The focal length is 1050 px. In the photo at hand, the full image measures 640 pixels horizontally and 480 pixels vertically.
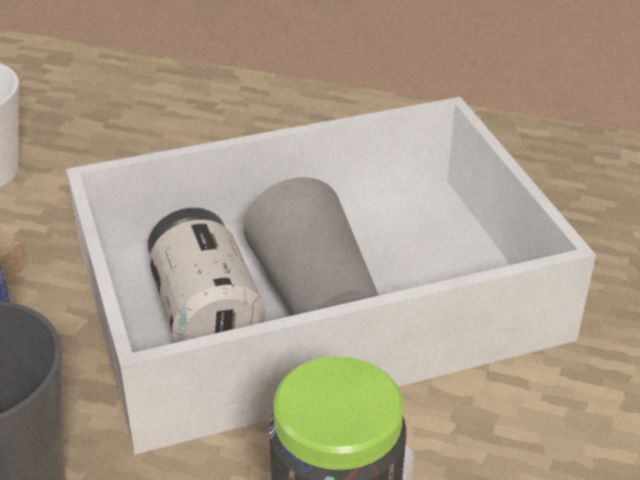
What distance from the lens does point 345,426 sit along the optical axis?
18.23 inches

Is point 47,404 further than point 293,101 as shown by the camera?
No

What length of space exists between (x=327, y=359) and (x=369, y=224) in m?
0.312

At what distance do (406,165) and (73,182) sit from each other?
25.7 centimetres

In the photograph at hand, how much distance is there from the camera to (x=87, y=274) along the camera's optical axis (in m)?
0.749

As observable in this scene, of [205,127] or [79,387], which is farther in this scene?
[205,127]

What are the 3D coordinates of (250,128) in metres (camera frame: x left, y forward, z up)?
(0.060, 0.905, 0.096)

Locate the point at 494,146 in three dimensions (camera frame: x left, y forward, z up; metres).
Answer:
(-0.125, 0.752, 0.067)

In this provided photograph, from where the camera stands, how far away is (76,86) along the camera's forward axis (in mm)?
959

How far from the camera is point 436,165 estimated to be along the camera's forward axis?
828 mm

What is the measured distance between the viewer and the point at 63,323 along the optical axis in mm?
715

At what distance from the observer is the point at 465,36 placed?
2.930 m

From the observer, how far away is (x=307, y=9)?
305.2cm

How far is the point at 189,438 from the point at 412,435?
136mm

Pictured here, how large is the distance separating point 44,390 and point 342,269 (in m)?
0.212

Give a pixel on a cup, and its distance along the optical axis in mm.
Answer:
(307,245), 675 mm

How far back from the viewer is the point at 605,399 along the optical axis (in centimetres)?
66.4

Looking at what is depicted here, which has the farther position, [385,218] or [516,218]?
[385,218]
